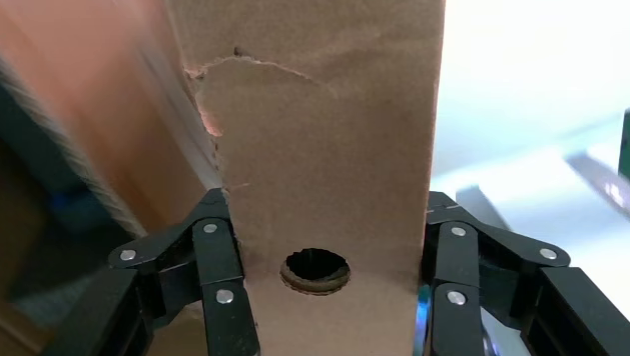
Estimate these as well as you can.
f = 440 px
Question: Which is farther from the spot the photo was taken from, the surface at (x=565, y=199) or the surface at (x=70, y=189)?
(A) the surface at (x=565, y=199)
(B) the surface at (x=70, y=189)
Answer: A

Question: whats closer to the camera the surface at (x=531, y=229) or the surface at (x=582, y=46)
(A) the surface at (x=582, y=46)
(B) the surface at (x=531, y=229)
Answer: A

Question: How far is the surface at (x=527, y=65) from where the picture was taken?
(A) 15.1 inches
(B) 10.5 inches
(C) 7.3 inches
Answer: A

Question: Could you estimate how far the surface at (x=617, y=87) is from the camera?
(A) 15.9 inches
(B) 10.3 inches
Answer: A

